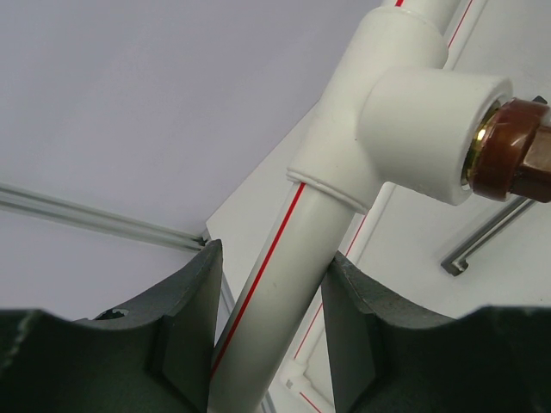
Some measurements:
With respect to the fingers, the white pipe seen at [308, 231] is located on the right.
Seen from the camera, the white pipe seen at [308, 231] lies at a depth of 0.112 meters.
